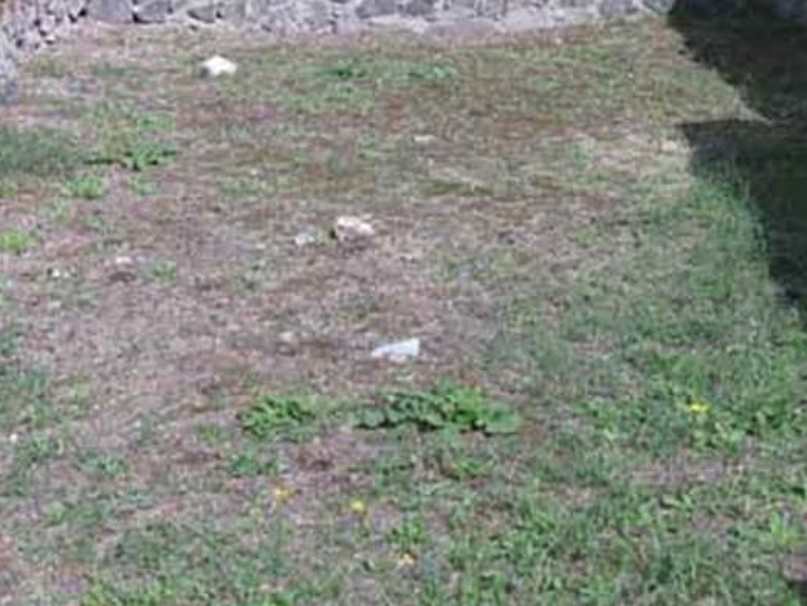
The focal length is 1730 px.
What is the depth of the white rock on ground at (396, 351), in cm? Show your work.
Endpoints: (371, 357), (422, 345)
True span ~ 14.3 cm
Span in pixels = sqrt((422 - 371)**2 + (357 - 345)**2) = 52 px
Depth = focal length * true span / span in pixels = 1730 * 14.3 / 52 = 475.8 cm
